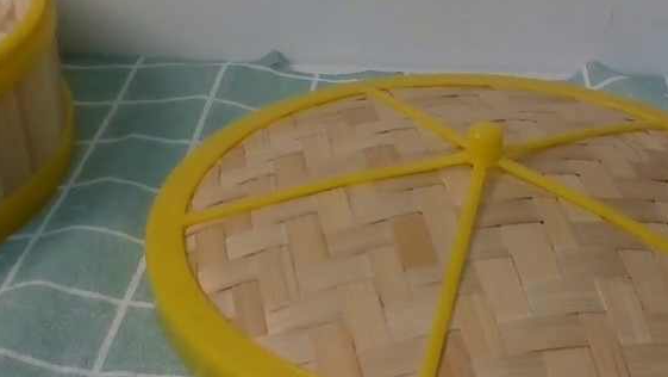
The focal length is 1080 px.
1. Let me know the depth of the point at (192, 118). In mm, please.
523 mm
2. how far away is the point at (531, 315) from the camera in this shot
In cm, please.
34.9 cm
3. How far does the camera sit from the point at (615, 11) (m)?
0.553 m
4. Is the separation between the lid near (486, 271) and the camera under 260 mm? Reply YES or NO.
NO
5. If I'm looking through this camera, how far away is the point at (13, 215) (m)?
0.440 m
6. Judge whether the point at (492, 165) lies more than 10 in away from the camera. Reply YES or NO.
YES
